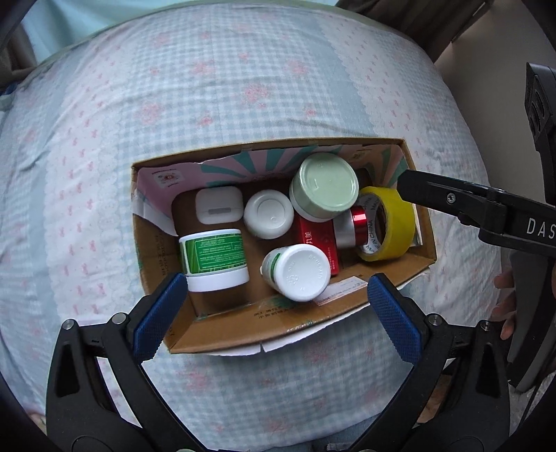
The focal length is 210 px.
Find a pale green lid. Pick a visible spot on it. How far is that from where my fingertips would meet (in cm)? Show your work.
Where the fingertips would meet: pixel (278, 268), depth ≈ 13.1 cm
Pale green lid: pixel (325, 185), depth ≈ 21.2 cm
Ahead = object depth - fingertip depth = 21.2 - 13.1 = 8.1 cm
Right of the fingertips ≈ 4.7 cm
Down from the fingertips ≈ -6.2 cm
Distance = √(ahead² + right² + down²) = √(8.1² + 4.7² + (-6.2)²) = 11.2 cm
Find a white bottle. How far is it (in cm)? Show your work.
Pixel: (298, 270)
Edges: (281, 293), (313, 245)
Span in the image = √((313 - 281)² + (293 - 245)²) = 58 px
True span ≈ 4.7 cm
Depth = focal length · true span / span in the image = 210 · 4.7 / 58 = 17.0 cm
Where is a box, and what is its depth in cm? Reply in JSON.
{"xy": [246, 314], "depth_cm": 20.5}
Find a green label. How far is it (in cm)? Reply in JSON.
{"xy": [217, 253], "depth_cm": 18.9}
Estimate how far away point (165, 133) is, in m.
0.260
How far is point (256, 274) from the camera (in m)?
0.256
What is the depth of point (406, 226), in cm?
21.4
